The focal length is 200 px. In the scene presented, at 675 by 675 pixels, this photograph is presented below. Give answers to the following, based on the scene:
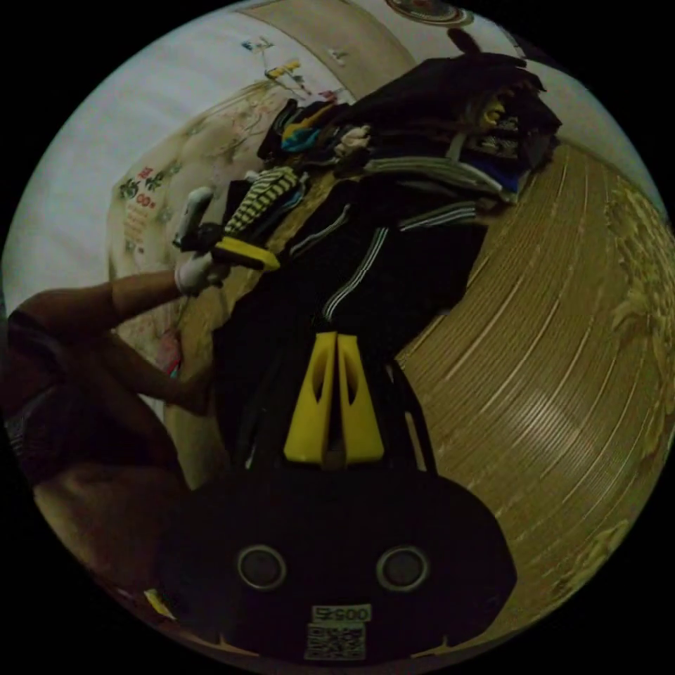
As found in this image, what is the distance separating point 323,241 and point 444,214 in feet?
0.799

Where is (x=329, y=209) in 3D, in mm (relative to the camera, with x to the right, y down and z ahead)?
(-13, -303, 390)

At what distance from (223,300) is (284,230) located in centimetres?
34.3

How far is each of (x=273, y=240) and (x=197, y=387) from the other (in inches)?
20.56

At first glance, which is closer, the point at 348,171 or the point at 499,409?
the point at 499,409

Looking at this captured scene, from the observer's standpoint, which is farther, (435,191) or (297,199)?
(297,199)

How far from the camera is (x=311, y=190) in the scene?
558mm

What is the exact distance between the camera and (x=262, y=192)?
1.608ft

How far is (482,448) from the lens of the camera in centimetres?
15.4

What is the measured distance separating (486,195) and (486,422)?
0.300 meters

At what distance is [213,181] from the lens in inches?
28.11

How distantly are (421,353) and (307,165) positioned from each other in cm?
80.7

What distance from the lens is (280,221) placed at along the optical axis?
0.589 m

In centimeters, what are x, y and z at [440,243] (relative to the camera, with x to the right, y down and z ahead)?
(14.5, -13.6, 22.9)

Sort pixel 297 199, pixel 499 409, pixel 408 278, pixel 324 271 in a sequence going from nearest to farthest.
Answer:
pixel 499 409 < pixel 408 278 < pixel 324 271 < pixel 297 199

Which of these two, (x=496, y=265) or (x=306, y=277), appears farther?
(x=306, y=277)

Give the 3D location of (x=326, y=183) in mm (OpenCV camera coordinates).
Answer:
(-27, -510, 517)

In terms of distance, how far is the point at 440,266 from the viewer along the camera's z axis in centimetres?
22.8

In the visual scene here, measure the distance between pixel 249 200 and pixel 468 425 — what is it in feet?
2.495

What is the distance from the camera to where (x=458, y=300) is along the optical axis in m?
0.212

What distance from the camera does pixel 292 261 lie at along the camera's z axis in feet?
1.393

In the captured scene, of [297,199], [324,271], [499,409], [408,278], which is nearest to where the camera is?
[499,409]

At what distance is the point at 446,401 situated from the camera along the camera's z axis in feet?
0.631
